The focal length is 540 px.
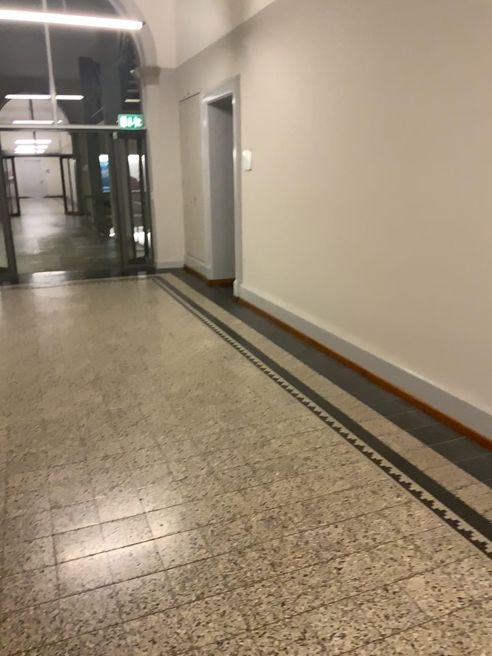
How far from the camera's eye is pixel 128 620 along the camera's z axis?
1.89m

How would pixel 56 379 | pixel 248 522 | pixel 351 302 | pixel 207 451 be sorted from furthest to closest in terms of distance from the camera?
pixel 351 302 > pixel 56 379 > pixel 207 451 > pixel 248 522

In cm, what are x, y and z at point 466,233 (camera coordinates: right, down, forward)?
(125, -50, 307)

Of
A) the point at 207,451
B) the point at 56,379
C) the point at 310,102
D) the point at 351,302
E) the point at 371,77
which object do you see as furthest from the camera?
the point at 310,102

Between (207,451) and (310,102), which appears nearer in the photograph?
(207,451)

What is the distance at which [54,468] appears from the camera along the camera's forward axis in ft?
9.32

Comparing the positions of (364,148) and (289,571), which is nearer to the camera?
(289,571)

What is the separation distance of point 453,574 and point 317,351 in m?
2.66

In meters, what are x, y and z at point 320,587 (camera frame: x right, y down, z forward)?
(0.28, 0.99, 2.03)

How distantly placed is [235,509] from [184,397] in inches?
52.9

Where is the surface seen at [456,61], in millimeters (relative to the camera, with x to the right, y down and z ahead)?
(1177, -1445, 3029)

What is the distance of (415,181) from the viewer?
3.46m

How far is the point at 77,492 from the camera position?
104 inches

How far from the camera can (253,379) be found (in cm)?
402

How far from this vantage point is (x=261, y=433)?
322 centimetres

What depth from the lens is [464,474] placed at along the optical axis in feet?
8.97

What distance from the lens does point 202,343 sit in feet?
15.9

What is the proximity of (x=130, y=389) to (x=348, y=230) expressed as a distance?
2.07 metres

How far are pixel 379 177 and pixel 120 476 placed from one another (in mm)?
2625

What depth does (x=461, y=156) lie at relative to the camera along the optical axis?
306cm

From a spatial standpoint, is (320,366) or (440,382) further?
(320,366)

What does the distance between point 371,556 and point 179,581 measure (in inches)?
30.2

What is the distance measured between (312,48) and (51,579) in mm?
4288
